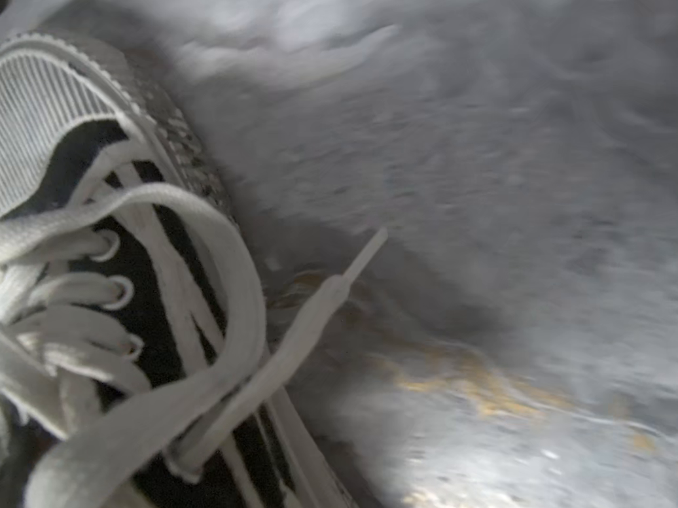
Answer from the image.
the spot at [351, 238] range from camera: 14.8 cm
more remote of the spot at [528, 44] and the spot at [42, 239]: the spot at [528, 44]
the spot at [379, 212] range from camera: 14.7 cm
distance camera to the spot at [54, 104]: 14.6 cm
measured distance the spot at [351, 238] to the spot at [528, 44]: 7.1 cm
the spot at [566, 422] camera distance: 13.7 cm
the spot at [192, 40] depth from viewpoint: 15.8 cm
the spot at [54, 104]–the spot at [566, 422] distance: 19.2 cm
